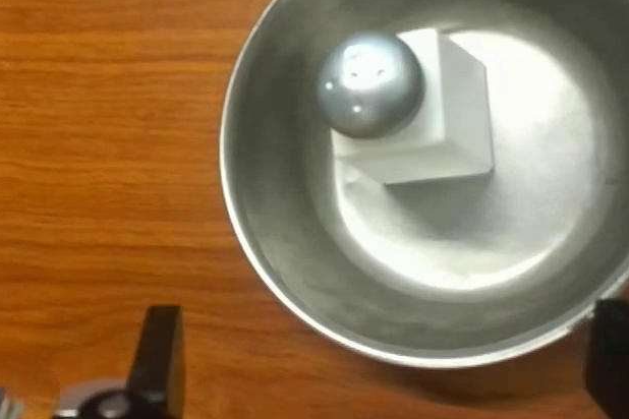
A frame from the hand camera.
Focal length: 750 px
> From a fixed spot the same distance from both, which of the shiny knob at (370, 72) or the steel bowl at (443, 273) would need more zoom to fill the frame? Answer in JSON.
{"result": "the shiny knob"}
> If the shiny knob and the steel bowl at (443, 273) were each packed in a box cut exactly to size, which box would the shiny knob go into, the smaller box or the bigger box? Answer in JSON.
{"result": "the smaller box"}
> Is it false that the white block at (439, 148) sits left of the photo's centre? Answer in JSON.
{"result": "yes"}
> Turn the image a quarter turn counterclockwise. Which of the shiny knob or the white block at (439, 148) would then be further right? Answer in JSON.
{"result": "the white block"}
> Viewed upside down, would the white block at (439, 148) look higher in the photo than the shiny knob? Answer in JSON.
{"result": "yes"}
